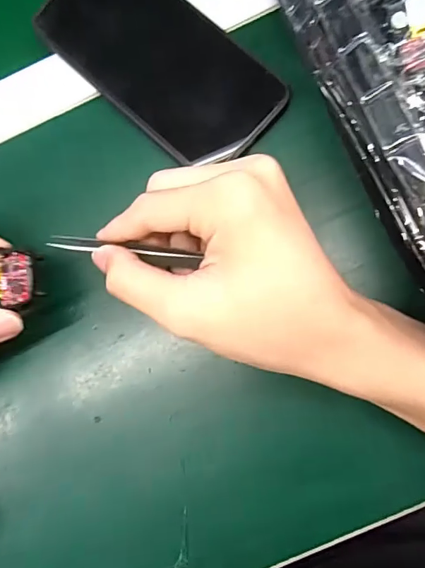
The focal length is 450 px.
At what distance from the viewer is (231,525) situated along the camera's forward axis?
24.9cm

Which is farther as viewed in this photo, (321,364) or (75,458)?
(75,458)

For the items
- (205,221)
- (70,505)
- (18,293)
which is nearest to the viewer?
(205,221)

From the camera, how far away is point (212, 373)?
262 millimetres

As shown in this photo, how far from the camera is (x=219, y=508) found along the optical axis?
0.825 ft

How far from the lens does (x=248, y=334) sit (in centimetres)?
19.5

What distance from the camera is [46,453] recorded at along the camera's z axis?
0.882ft

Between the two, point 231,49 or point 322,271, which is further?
point 231,49

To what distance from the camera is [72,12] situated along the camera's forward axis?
0.911 feet

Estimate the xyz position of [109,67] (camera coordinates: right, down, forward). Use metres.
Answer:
(-0.064, -0.134, 0.272)

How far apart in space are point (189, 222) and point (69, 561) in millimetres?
209

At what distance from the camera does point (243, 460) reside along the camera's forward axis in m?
0.255

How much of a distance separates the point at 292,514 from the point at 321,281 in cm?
13.6

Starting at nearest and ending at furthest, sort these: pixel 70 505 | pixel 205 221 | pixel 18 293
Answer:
1. pixel 205 221
2. pixel 18 293
3. pixel 70 505

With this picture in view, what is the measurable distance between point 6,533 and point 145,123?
0.258 m

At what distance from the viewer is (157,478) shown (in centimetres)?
25.9

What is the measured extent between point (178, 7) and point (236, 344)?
21.5 cm

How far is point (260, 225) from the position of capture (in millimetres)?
181

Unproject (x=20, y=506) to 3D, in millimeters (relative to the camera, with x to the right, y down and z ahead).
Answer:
(-114, 131, 267)

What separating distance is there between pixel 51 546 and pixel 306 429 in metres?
0.161

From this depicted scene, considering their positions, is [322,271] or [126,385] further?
[126,385]

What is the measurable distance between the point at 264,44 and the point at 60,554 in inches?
12.97

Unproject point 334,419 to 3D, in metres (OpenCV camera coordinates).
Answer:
(0.069, 0.076, 0.253)
